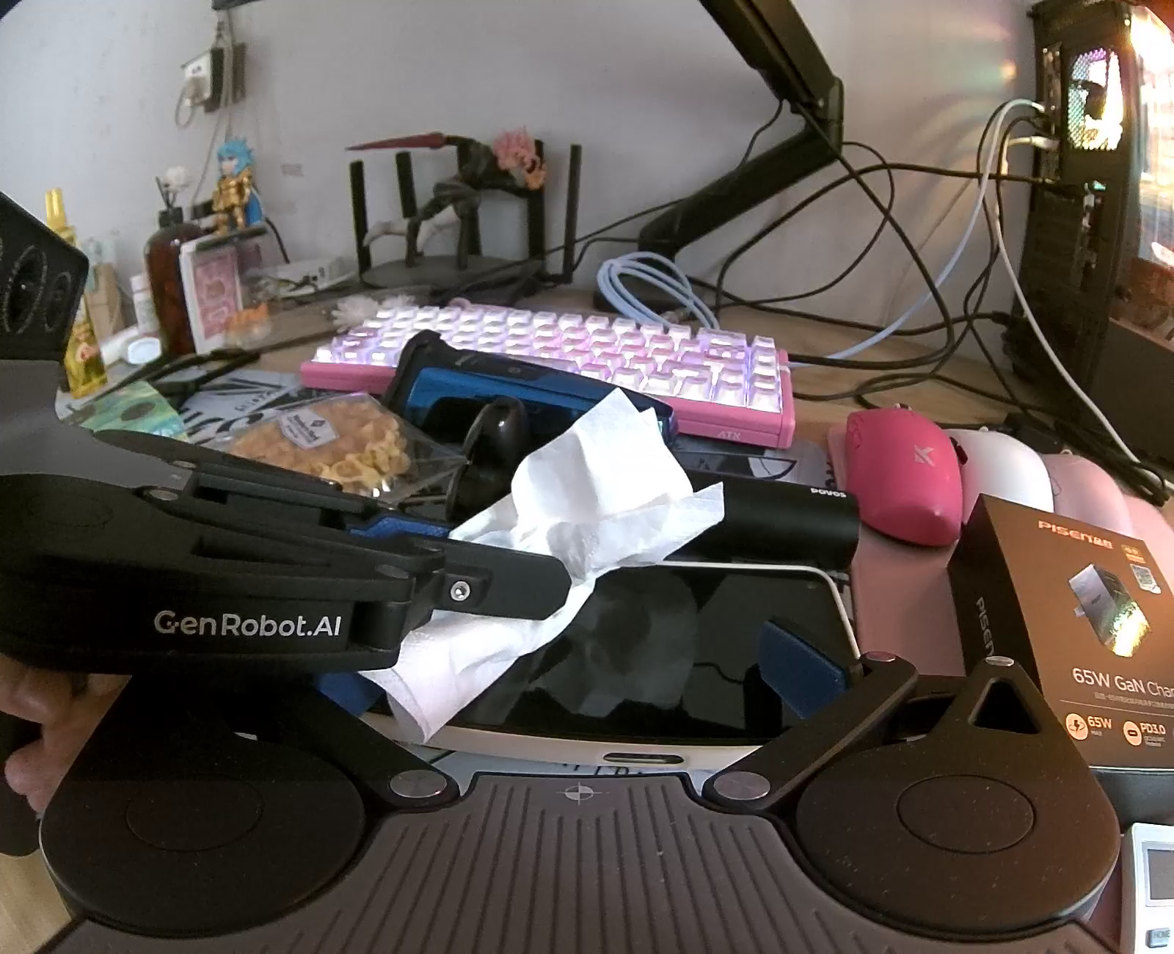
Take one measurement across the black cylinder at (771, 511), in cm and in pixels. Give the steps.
Physical size ~ 3.0 cm
Endpoints: (765, 562), (775, 481)
Size in pixels = sqrt((775 - 765)**2 + (562 - 481)**2) = 82 px
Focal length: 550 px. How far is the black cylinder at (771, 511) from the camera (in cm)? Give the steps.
Distance = focal length * physical size / size in pixels = 550 * 3.0 / 82 = 20.1 cm
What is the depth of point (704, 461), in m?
0.270
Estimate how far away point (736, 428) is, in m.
0.278
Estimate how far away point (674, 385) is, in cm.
29.2
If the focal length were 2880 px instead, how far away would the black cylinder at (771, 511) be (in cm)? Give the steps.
Distance = focal length * physical size / size in pixels = 2880 * 3.0 / 82 = 105.4 cm
